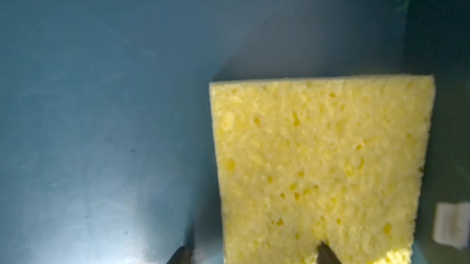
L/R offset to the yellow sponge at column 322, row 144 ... Right: 2.1 cm
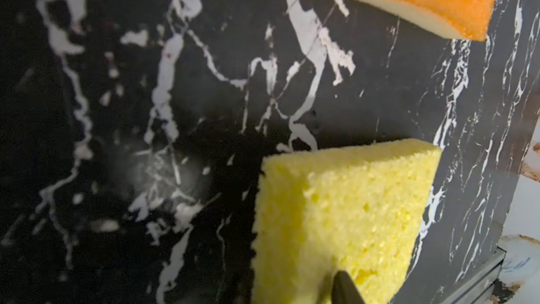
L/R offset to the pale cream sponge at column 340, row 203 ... Right: 1.3 cm
